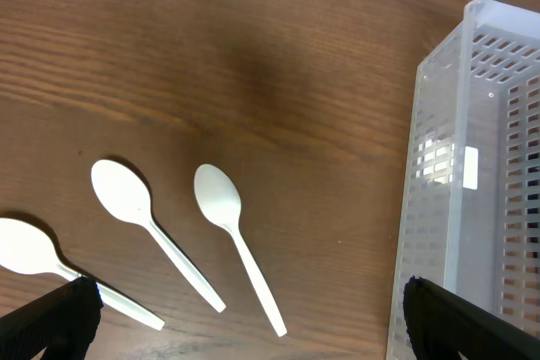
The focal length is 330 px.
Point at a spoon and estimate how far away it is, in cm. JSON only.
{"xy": [216, 191], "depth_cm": 30.1}
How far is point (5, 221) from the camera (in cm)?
26.9
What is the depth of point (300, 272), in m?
0.302
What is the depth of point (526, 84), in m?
0.335
